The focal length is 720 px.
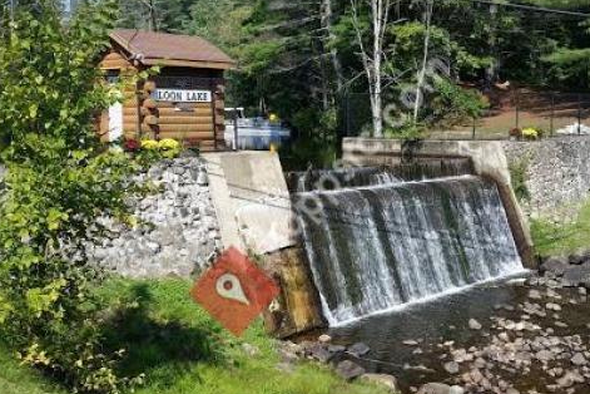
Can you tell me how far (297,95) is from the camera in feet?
139

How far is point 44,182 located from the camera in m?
8.14

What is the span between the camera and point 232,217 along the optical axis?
1471cm

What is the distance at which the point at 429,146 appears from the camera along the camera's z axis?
2517cm

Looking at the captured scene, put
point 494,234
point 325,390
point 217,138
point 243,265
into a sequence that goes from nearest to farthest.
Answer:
point 325,390 → point 243,265 → point 217,138 → point 494,234

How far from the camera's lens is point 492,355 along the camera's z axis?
47.8ft

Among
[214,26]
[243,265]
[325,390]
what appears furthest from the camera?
[214,26]

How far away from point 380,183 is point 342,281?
5062 millimetres

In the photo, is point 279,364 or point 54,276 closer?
point 54,276

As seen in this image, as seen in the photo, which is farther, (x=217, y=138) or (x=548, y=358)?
(x=217, y=138)

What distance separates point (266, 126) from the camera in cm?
4130

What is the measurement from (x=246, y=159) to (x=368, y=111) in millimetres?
19772

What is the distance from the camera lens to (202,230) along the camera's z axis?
14.4 meters

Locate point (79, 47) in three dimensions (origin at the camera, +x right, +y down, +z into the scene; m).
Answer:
(-2.59, -1.80, 8.77)

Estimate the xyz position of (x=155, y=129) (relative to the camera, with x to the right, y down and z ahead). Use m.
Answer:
(-3.22, -1.55, 16.79)

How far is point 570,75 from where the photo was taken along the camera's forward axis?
37.2 metres

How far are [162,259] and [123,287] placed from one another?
3.66ft

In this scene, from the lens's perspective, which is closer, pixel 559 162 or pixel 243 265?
pixel 243 265

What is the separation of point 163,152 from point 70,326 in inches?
94.2

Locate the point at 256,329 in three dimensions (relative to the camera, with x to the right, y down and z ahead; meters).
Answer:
(-0.71, 2.43, 13.21)

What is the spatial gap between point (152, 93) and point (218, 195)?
11.3 ft

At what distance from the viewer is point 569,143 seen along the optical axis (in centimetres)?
2446

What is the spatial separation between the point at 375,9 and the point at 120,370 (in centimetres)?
2261
